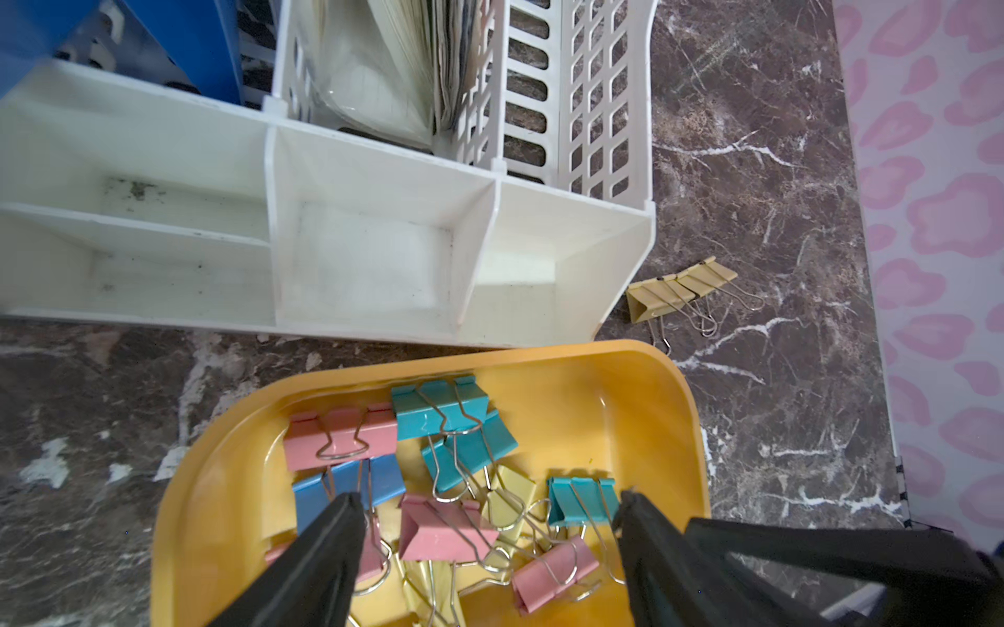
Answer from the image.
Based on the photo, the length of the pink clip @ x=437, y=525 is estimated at 5.2 cm.
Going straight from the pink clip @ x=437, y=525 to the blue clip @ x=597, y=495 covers 11.6 cm.
